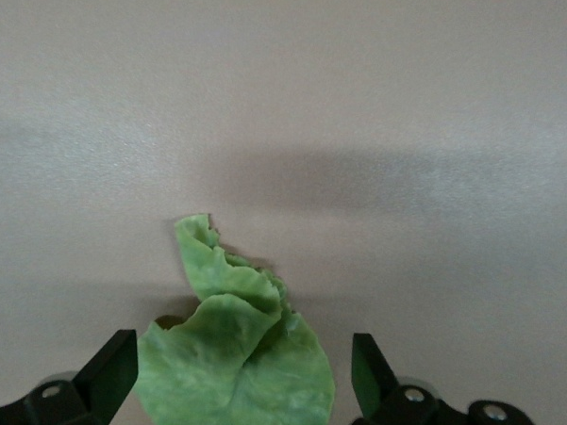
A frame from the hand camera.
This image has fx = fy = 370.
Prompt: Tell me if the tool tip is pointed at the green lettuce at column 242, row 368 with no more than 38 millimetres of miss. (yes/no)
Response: Yes.

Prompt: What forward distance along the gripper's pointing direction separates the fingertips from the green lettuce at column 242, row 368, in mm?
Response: 23 millimetres.

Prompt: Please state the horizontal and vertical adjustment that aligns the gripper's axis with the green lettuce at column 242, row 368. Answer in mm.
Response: Left: 3 millimetres / down: 21 millimetres.

